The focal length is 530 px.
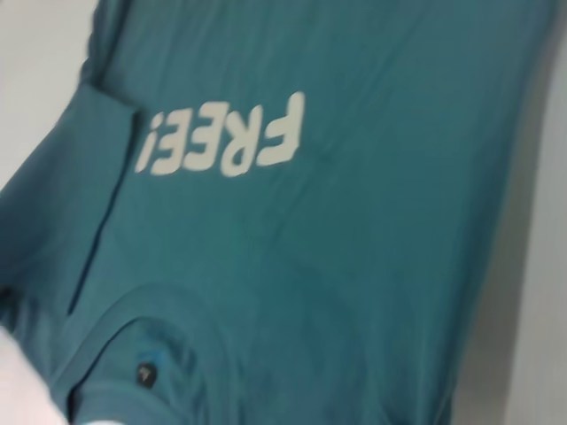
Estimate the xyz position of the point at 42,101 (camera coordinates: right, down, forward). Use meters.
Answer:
(-0.284, -0.130, 0.625)

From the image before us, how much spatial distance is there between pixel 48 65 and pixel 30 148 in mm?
112

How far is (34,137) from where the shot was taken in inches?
23.85

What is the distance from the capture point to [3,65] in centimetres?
76.0

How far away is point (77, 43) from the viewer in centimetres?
60.7

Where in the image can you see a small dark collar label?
(146, 374)

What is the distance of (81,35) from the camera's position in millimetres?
607

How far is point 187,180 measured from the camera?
1.292ft

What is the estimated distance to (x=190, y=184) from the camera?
0.39 metres

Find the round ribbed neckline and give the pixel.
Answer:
[151,310]

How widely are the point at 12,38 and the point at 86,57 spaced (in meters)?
0.27

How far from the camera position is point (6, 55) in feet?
2.51

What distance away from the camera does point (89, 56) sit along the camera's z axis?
1.747 ft

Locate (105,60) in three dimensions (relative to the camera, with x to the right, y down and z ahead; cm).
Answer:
(-17.7, -14.9, 52.4)
